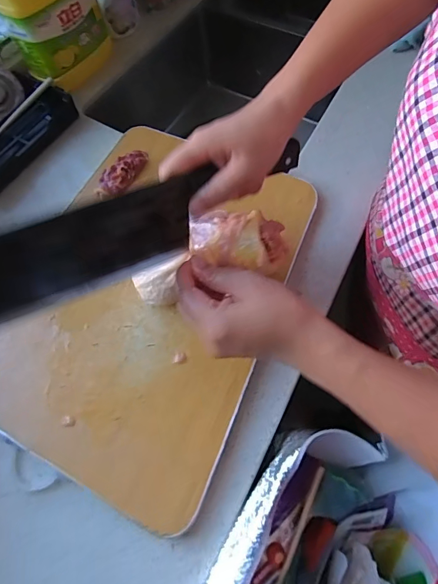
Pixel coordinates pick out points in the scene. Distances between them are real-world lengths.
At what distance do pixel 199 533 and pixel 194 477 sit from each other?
44 millimetres

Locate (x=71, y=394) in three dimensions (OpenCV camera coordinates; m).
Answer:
(-0.147, 0.090, 0.438)

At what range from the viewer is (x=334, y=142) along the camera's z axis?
53.6cm

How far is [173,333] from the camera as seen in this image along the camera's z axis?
0.450 m

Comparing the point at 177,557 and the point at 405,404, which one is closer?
the point at 405,404

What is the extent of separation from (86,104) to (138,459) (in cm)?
50.1

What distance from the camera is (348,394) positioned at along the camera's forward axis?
301 millimetres

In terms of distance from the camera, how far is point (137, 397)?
434 mm

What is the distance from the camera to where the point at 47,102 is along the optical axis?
1.777ft

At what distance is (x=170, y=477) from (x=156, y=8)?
0.742 meters

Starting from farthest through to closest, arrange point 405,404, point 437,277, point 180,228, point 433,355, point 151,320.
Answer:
point 151,320 > point 433,355 > point 180,228 > point 405,404 > point 437,277

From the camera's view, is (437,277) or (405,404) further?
(405,404)

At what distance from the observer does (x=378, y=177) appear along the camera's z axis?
0.528 m

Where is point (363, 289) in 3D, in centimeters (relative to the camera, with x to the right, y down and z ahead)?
(25.3, -1.8, 71.2)

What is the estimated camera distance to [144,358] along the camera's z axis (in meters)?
0.445

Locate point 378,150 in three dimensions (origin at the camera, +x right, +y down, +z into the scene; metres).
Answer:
(0.235, -0.211, 0.541)

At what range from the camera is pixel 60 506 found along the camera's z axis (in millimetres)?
421

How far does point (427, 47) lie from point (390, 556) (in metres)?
0.455

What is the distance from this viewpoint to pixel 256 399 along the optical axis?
44.2 centimetres

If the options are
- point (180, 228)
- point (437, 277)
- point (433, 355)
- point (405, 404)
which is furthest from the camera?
point (433, 355)

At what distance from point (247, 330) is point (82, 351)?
22.6cm

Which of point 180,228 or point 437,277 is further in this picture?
point 180,228

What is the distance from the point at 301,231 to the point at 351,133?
19.0cm
